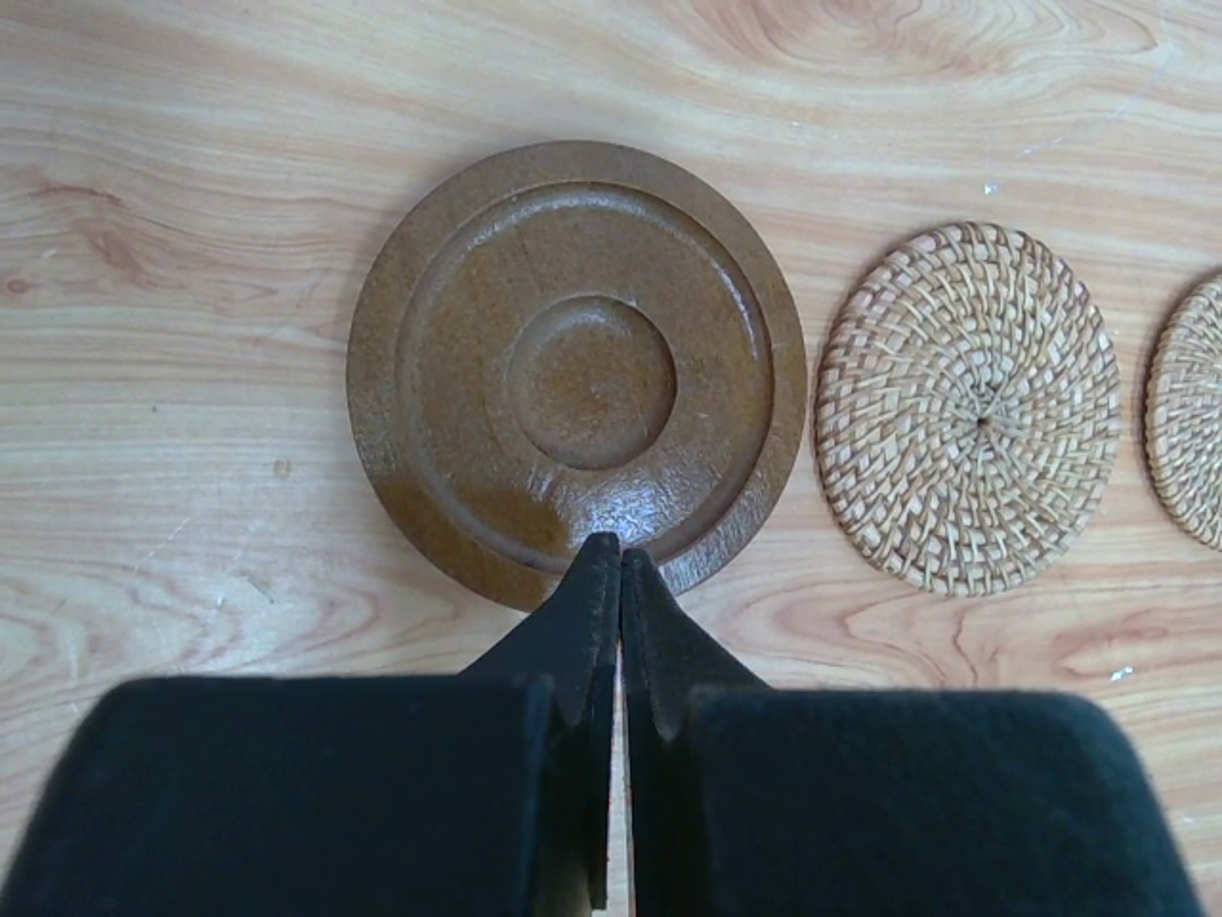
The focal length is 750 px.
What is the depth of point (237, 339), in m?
0.16
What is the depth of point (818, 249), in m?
0.20
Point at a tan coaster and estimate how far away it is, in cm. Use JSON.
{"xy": [969, 404], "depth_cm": 21.1}
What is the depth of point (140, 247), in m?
0.15
